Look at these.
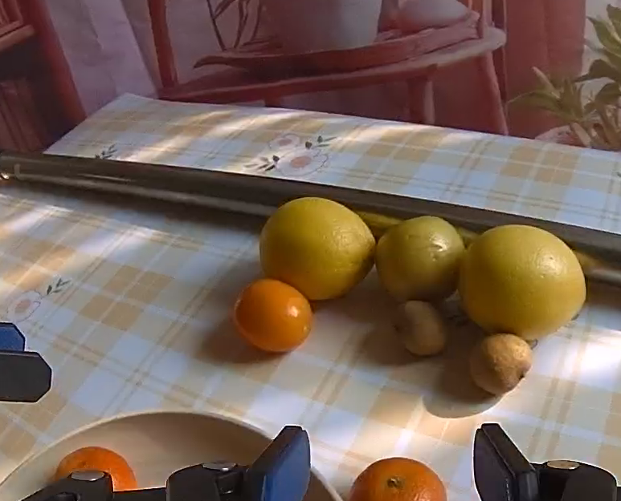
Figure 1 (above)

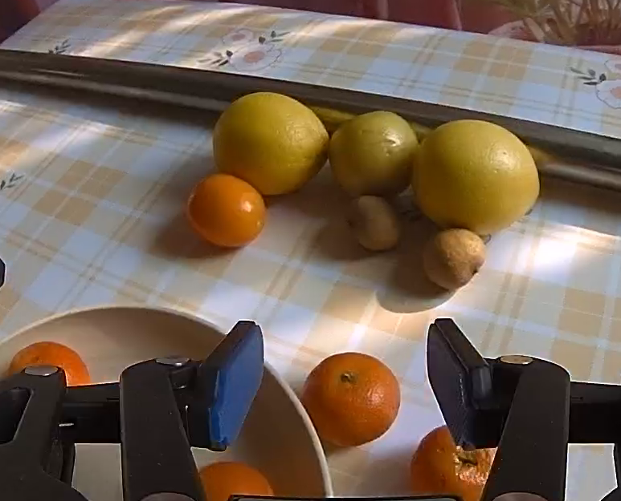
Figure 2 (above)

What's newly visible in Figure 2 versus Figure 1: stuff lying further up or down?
Down.
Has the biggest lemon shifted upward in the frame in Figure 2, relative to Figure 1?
Yes.
